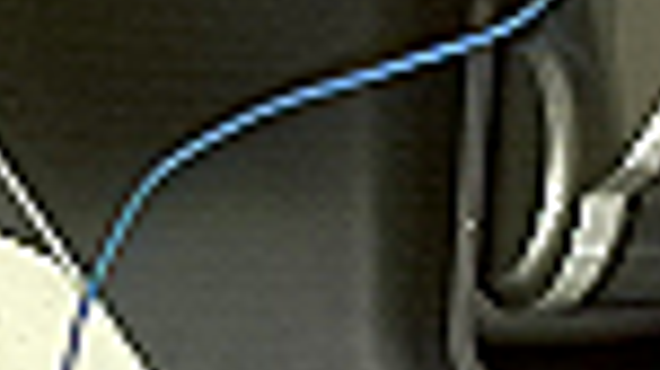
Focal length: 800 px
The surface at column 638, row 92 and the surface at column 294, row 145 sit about 140 millimeters from each other.
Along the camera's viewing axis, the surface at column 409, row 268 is 338 millimeters out.
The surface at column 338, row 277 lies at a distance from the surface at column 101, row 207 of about 98 millimeters.
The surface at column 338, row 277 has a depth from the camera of 340 millimeters.
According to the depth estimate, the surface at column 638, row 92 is 268 millimeters from the camera.
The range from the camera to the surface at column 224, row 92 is 337 millimeters.
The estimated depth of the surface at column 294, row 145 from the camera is 339 millimeters.
